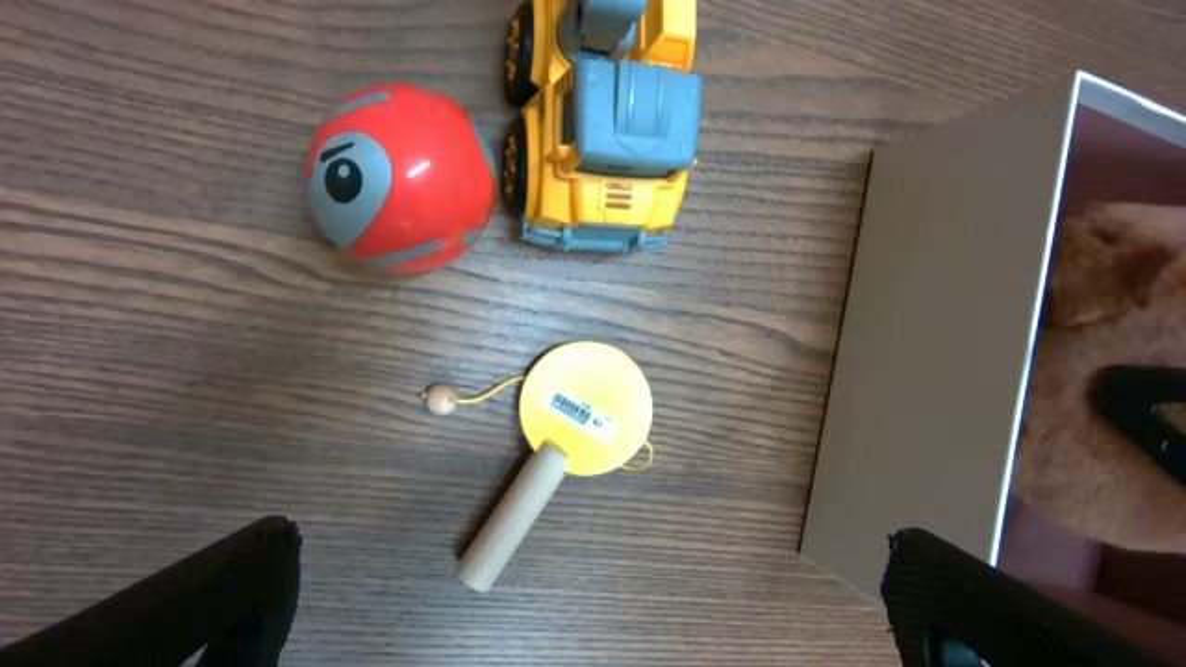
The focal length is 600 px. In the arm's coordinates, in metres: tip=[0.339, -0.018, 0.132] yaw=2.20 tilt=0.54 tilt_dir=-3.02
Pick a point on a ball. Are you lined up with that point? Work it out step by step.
Ball: at (401, 173)
Going straight down, the gripper lands at: (491, 425)
Gap right in the image ≈ -0.032 m
Gap up in the image ≈ 0.079 m
Image right, in the arm's axes = (cos(yaw), sin(yaw)) = (cos(2.20), sin(2.20)) = (-0.589, 0.808)
Image up, in the arm's axes = (-sin(yaw), cos(yaw)) = (-0.808, -0.589)
Move = gap right * image right + gap up * image up = -0.032 * (-0.589, 0.808) + 0.079 * (-0.808, -0.589) = (-0.045, -0.072) m
New position = tip + move = (0.339, -0.018) + (-0.045, -0.072) = (0.294, -0.090) m
Distance to move = sqrt((-0.045)^2 + (-0.072)^2) = 0.085 m
Lined up (within 0.02 m)? 0.085 >= 0.02, so no
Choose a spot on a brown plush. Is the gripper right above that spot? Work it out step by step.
Brown plush: at (1101, 317)
Going straight down, the gripper lands at: (491, 425)
Gap right in the image ≈ 0.200 m
Gap up in the image ≈ 0.042 m
Image right, in the arm's axes = (cos(yaw), sin(yaw)) = (cos(2.20), sin(2.20)) = (-0.589, 0.808)
Image up, in the arm's axes = (-sin(yaw), cos(yaw)) = (-0.808, -0.589)
Move = gap right * image right + gap up * image up = 0.200 * (-0.589, 0.808) + 0.042 * (-0.808, -0.589) = (-0.152, 0.137) m
New position = tip + move = (0.339, -0.018) + (-0.152, 0.137) = (0.187, 0.119) m
Distance to move = sqrt((-0.152)^2 + 0.137^2) = 0.205 m
Lined up (within 0.02 m)? 0.205 >= 0.02, so no
